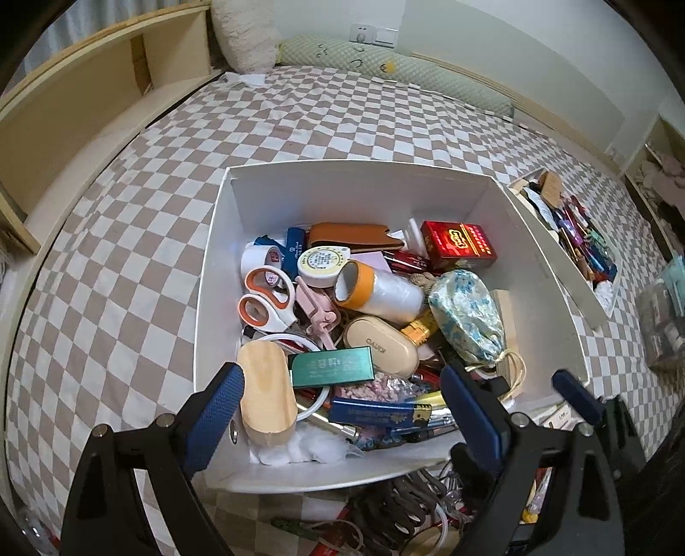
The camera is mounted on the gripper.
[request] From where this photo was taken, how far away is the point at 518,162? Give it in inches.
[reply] The point at 518,162 sits about 20.2 inches away.
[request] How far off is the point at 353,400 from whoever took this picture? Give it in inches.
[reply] I'd estimate 7.4 inches.
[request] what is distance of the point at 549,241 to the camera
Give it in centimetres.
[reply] Close to 34.0 centimetres.
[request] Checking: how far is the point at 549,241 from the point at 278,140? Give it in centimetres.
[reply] Somewhere around 51.3 centimetres.
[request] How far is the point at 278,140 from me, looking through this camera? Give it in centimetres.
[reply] Estimated at 41.2 centimetres.
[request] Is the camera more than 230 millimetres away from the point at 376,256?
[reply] yes
